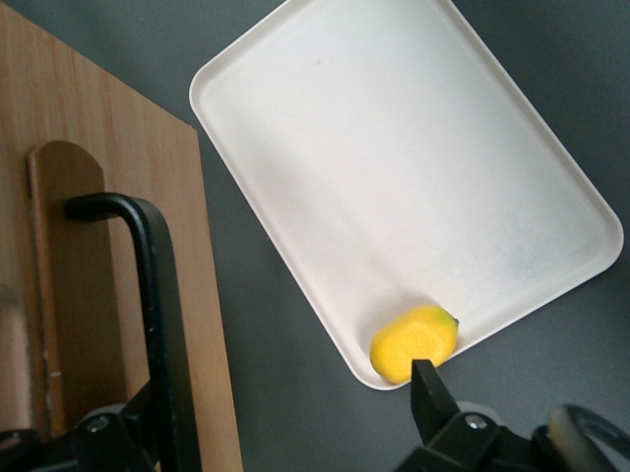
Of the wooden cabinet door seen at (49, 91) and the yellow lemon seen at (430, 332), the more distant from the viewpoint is the yellow lemon.
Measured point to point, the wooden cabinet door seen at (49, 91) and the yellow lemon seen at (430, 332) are 29.4 cm apart.
